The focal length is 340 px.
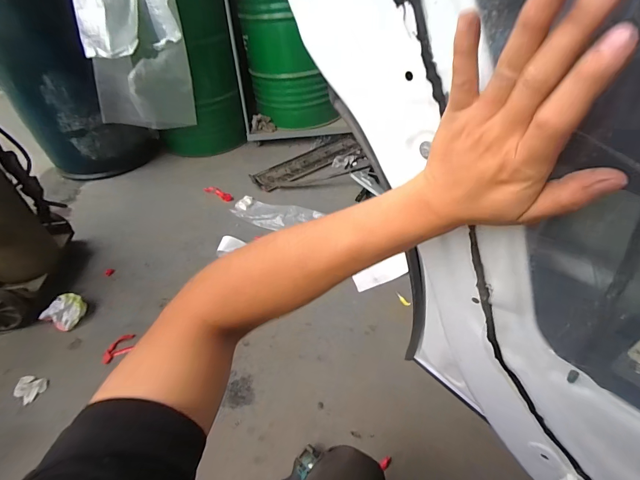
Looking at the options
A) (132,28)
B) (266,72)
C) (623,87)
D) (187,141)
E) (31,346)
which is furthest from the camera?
(266,72)

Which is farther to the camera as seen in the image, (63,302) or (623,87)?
(63,302)

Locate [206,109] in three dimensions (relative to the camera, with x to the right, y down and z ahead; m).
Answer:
(-0.608, -0.699, 1.791)

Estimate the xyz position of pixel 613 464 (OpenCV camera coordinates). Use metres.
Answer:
(0.287, 0.219, 0.327)

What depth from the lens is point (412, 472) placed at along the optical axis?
907mm

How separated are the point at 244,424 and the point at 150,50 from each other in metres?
1.586

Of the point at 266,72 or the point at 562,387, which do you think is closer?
the point at 562,387

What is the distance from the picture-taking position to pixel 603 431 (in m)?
0.318

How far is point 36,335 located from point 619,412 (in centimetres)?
144.9

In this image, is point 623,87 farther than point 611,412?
No

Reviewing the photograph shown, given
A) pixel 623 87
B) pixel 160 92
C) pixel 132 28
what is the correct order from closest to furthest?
1. pixel 623 87
2. pixel 132 28
3. pixel 160 92

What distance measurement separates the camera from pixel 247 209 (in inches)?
63.75

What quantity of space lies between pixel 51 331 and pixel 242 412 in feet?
2.370

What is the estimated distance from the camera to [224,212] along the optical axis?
1623mm

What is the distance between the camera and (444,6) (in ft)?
0.764

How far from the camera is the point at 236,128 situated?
1917 mm

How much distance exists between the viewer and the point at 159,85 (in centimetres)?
160.7

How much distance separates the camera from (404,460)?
36.31 inches

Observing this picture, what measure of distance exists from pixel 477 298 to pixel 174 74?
1.738 m

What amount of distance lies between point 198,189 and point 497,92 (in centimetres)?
171.7

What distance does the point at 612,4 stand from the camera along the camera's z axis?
0.149 metres

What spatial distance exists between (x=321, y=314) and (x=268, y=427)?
406mm

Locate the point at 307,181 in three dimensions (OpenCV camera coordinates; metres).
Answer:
(-0.067, -0.313, 1.789)
